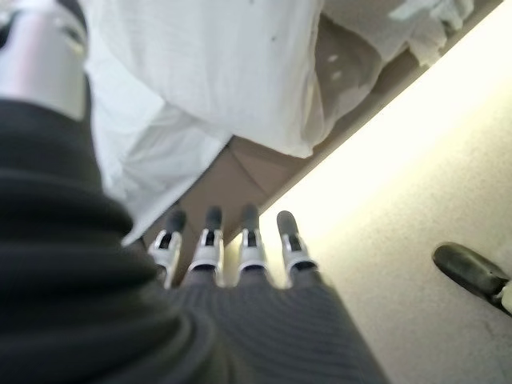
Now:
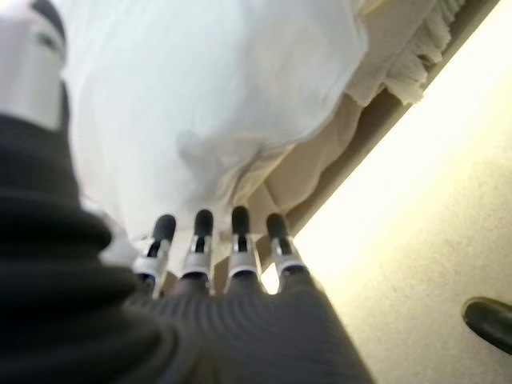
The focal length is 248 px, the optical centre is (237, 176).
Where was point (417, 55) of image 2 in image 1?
[441, 20]
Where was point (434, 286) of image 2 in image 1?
[412, 231]
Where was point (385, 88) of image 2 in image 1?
[407, 47]
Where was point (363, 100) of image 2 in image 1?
[387, 55]
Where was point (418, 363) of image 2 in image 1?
[387, 288]
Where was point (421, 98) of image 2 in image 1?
[436, 63]
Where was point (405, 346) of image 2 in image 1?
[379, 275]
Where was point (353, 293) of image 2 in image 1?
[343, 233]
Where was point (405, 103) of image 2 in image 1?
[422, 65]
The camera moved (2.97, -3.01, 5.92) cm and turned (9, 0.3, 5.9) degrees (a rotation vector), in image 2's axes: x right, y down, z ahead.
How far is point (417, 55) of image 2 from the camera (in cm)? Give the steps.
Same point in image 1: (441, 20)
Lens distortion: too large to triangulate
Depth by eye ≈ 30.1 cm
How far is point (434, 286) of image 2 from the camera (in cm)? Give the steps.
Same point in image 1: (412, 231)
Lens distortion: too large to triangulate
Depth by eye ≈ 40.3 cm
